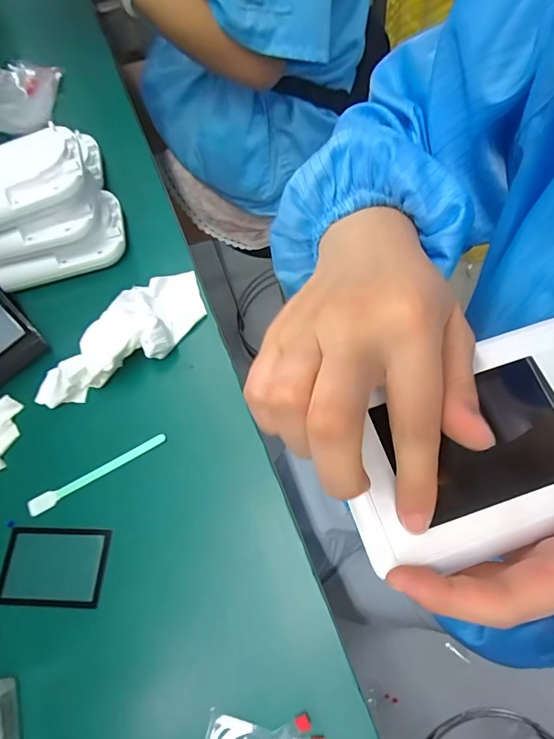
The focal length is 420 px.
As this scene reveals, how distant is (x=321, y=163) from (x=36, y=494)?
0.330 meters

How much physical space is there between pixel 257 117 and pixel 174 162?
0.572 ft

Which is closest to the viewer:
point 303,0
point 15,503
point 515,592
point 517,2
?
point 515,592

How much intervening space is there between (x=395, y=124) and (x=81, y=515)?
389 mm

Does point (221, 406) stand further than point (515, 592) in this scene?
Yes

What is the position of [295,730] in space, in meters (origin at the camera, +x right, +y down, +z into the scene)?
(0.012, 0.236, 0.238)

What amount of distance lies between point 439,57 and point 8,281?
16.32 inches

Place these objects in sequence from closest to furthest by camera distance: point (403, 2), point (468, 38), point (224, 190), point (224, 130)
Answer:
point (468, 38)
point (224, 130)
point (224, 190)
point (403, 2)

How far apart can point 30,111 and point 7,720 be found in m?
0.651

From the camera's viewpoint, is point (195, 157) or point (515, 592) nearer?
point (515, 592)

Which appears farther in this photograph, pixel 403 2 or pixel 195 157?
pixel 403 2

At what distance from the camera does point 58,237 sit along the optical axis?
432mm

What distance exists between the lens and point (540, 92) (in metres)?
0.212

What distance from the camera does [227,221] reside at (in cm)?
80.0

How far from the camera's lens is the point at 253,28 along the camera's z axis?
1.639 ft

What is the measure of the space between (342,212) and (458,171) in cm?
12.6

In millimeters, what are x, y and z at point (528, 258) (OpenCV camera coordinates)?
(138, -57, 229)

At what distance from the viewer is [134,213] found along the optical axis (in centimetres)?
68.0

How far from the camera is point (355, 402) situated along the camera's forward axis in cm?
13.2

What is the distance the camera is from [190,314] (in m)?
0.421

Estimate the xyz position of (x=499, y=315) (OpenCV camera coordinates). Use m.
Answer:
(0.135, -0.029, 0.250)

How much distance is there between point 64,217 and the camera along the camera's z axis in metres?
0.430

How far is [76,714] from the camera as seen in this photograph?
1.010 feet
